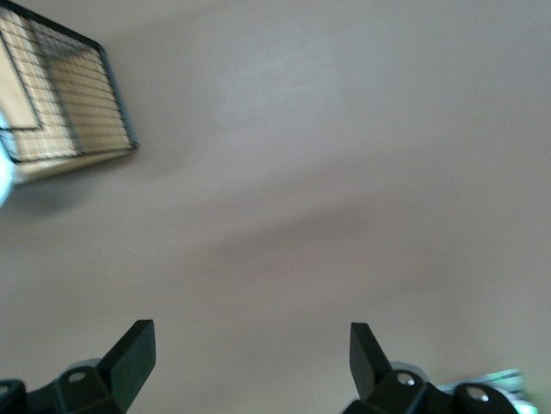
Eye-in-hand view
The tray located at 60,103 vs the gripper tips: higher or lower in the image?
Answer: Higher
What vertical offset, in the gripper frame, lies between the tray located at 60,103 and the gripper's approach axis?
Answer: Up: 154 mm
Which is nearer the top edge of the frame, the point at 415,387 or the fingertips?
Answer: The fingertips
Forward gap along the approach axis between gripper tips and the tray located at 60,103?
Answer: 241 mm
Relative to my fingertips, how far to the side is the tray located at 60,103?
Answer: Left: 239 mm
